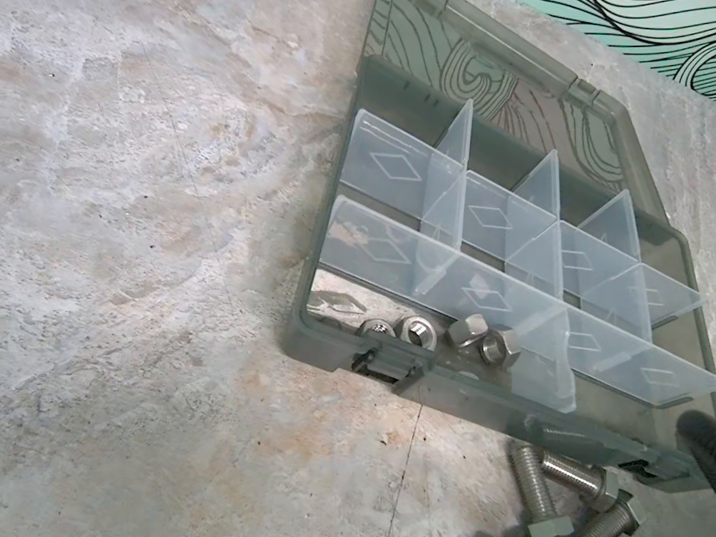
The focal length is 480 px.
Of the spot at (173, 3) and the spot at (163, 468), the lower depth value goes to the spot at (163, 468).
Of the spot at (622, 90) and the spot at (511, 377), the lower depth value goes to the spot at (511, 377).
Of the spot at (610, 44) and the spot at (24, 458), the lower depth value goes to the spot at (24, 458).
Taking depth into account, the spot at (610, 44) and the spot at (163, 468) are twenty-eight inches apart.
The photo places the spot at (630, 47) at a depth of twenty-six inches.
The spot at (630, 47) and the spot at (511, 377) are twenty-two inches apart.
